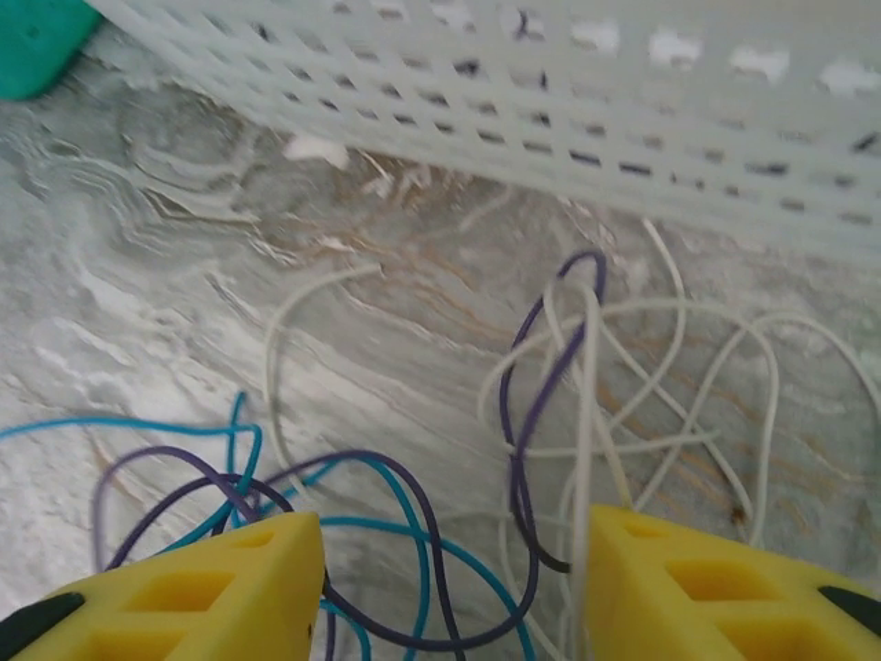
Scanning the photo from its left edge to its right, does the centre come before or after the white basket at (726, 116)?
before

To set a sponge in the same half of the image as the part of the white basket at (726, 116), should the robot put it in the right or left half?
right

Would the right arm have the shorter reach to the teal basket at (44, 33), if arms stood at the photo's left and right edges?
no

